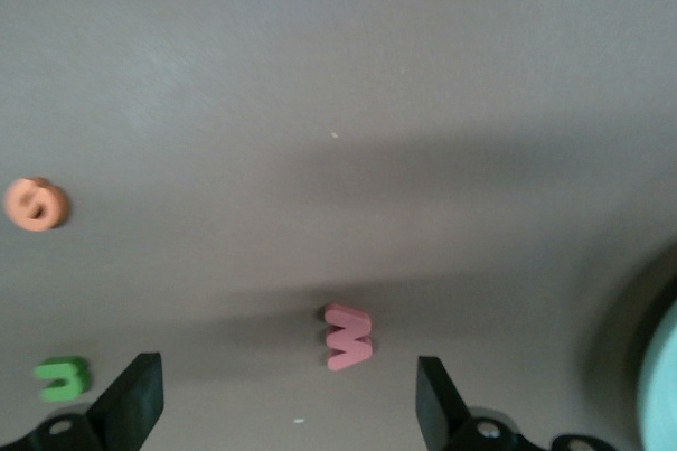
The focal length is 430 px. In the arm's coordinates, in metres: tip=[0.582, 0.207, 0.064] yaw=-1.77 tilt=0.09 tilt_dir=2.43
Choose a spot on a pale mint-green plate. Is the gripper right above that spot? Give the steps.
Pale mint-green plate: at (658, 375)
Spot straight below the gripper: (305, 296)
Gap right in the image ~ 0.172 m
Gap up in the image ~ -0.030 m
Image right, in the arm's axes = (cos(yaw), sin(yaw)) = (cos(-1.77), sin(-1.77)) = (-0.198, -0.980)
Image up, in the arm's axes = (-sin(yaw), cos(yaw)) = (0.980, -0.198)
Move = gap right * image right + gap up * image up = 0.172 * (-0.198, -0.980) + (-0.030) * (0.980, -0.198) = (-0.063, -0.163) m
Goal = tip + move = (0.582, 0.207) + (-0.063, -0.163) = (0.519, 0.044) m
Distance to move = sqrt((-0.063)**2 + (-0.163)**2) = 0.175 m
Lined up (within 0.02 m)? 0.175 >= 0.02, so no
